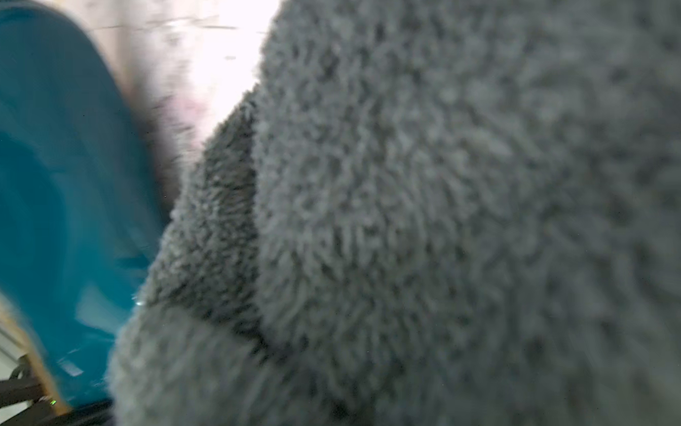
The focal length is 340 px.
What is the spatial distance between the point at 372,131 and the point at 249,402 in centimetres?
5.0

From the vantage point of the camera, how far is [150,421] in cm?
6.6

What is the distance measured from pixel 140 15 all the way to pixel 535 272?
23.5 centimetres

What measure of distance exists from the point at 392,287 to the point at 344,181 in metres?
0.020

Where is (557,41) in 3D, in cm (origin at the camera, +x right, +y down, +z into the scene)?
(3.5, -2.5, 5.0)

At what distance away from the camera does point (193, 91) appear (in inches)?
7.53

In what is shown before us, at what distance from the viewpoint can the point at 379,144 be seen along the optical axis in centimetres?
6.0

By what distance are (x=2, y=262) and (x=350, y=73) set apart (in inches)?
7.14

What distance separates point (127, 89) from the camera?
22.1 cm

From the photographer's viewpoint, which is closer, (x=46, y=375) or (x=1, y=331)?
(x=46, y=375)

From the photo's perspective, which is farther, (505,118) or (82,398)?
(82,398)

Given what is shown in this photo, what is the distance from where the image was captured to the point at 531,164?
54 millimetres

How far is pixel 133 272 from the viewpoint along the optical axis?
183 millimetres

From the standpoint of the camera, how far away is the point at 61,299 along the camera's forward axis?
0.172m

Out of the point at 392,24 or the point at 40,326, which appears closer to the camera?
the point at 392,24

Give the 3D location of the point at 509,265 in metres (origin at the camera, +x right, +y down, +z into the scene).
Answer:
(0.029, 0.008, 0.057)

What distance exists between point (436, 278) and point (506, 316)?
0.013m

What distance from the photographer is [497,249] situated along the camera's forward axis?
0.189 feet

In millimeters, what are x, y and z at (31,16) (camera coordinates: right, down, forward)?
(-131, -79, 154)

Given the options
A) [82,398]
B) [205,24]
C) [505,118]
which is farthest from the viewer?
[82,398]

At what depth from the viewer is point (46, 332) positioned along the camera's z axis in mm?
180

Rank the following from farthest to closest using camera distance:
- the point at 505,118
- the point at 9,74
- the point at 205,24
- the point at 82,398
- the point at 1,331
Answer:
the point at 1,331 → the point at 82,398 → the point at 205,24 → the point at 9,74 → the point at 505,118

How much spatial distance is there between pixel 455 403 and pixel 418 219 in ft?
0.100
